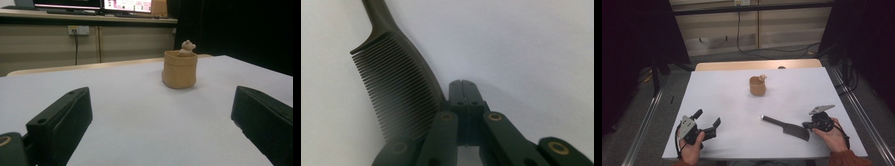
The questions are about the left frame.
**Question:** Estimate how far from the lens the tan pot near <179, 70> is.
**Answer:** 33.3 cm

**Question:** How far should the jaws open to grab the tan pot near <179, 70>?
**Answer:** 7.4 cm

